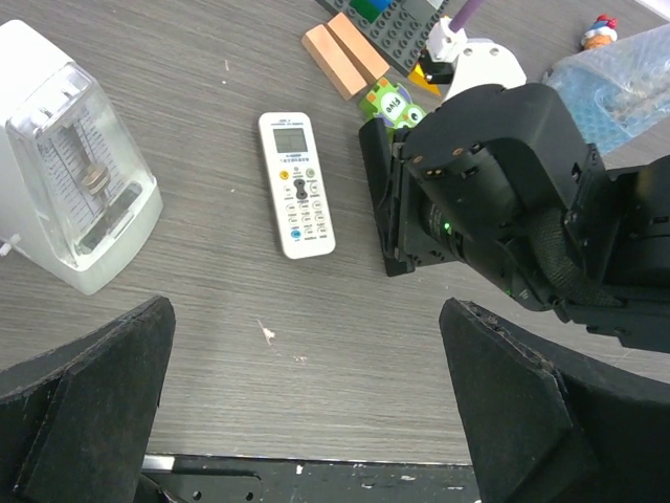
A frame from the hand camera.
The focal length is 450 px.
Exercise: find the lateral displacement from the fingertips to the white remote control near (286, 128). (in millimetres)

About 30 millimetres to the left, I think.

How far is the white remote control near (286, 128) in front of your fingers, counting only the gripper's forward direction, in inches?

10.3 inches in the pointing direction.

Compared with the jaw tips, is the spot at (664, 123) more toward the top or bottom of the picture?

The spot at (664, 123) is closer to the top edge than the jaw tips.

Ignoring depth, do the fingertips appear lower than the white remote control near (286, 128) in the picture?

Yes.

